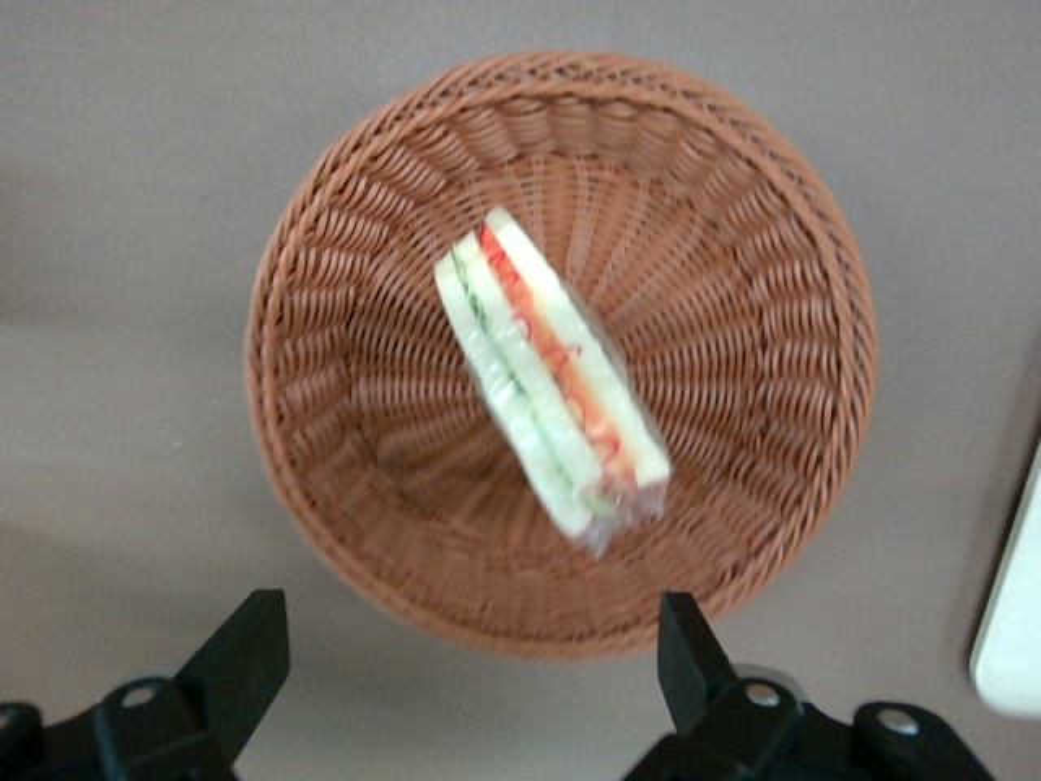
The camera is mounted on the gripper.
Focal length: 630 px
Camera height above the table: 33.8cm.
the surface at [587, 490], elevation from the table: 12.8cm.
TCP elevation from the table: 19.5cm.
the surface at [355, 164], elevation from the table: 5.8cm.
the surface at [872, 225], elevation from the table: 0.0cm.
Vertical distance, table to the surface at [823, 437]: 5.3cm.
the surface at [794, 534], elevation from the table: 5.6cm.
